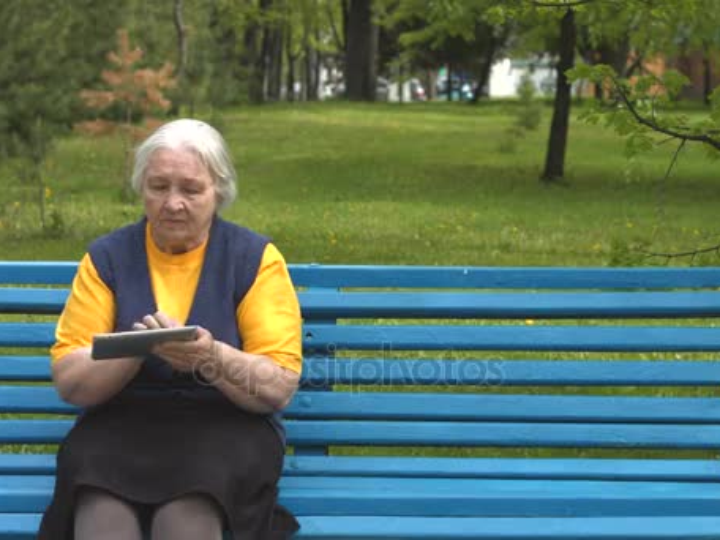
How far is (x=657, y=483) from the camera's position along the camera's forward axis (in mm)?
4458

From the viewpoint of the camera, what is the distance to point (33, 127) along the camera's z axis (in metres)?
16.6

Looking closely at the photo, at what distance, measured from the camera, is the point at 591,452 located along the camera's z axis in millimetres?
6576

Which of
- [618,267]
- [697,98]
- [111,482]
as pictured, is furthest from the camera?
[697,98]

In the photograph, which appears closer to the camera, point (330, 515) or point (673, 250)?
point (330, 515)

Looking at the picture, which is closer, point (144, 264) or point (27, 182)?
point (144, 264)

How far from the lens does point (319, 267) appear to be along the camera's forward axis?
4.60m

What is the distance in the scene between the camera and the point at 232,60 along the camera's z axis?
137 ft

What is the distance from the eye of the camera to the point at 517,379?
4.53 metres

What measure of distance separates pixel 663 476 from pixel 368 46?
44366mm

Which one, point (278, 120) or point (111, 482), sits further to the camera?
point (278, 120)

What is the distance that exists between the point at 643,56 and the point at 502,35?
21780 mm

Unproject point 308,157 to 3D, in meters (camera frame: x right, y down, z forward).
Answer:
(-0.89, -1.96, 30.12)

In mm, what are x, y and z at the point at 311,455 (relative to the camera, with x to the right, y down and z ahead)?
(-128, 492, 4597)

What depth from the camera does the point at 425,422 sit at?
180 inches

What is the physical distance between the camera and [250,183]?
991 inches

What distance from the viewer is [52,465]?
4.46m

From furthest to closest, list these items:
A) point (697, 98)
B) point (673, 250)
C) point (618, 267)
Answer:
point (697, 98) → point (673, 250) → point (618, 267)

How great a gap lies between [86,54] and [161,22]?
8.90 meters

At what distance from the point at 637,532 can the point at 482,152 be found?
2806 centimetres

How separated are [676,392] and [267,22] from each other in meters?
40.9

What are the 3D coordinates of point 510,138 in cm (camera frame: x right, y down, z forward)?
(280, -245, 3227)

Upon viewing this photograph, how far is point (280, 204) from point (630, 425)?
1683 cm
